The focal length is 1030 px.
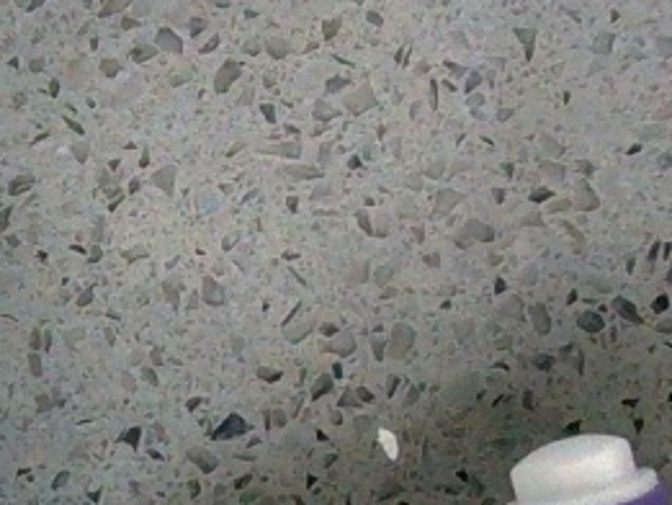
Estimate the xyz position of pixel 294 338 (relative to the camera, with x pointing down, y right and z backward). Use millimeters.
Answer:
(9, -4, -108)

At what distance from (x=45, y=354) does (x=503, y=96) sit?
0.056m

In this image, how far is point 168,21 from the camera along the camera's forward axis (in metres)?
0.116

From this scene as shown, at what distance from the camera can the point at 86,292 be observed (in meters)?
0.111

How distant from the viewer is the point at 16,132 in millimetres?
115

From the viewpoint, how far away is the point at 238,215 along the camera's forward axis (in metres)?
0.111

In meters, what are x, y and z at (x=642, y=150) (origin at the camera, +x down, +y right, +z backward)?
(-0.011, 0.032, -0.109)

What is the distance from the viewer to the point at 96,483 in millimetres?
107

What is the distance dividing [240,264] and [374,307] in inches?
0.59

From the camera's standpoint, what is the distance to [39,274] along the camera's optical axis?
0.366 ft

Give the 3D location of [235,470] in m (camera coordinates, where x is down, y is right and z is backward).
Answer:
(0.023, -0.010, -0.106)

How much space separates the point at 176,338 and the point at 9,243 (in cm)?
2.1

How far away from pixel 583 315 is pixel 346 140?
0.102 ft

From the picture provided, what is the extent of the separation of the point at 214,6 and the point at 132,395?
43mm

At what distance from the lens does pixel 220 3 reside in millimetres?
116

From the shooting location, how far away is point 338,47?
11.4 centimetres

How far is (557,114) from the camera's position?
0.110 meters
